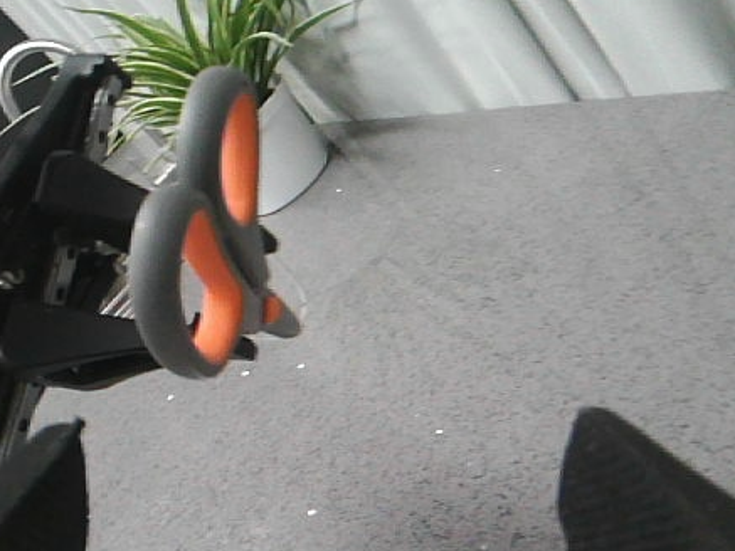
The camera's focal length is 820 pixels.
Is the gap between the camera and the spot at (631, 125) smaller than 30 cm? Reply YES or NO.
NO
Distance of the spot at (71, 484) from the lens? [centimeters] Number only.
10.4
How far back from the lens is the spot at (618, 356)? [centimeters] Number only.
54.1
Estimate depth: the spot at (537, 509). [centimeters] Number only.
49.1
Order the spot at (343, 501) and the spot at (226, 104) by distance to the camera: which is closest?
spot at (226, 104)
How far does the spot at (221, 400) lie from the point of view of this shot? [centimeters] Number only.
83.9
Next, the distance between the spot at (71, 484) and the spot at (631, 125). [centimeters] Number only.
70.4
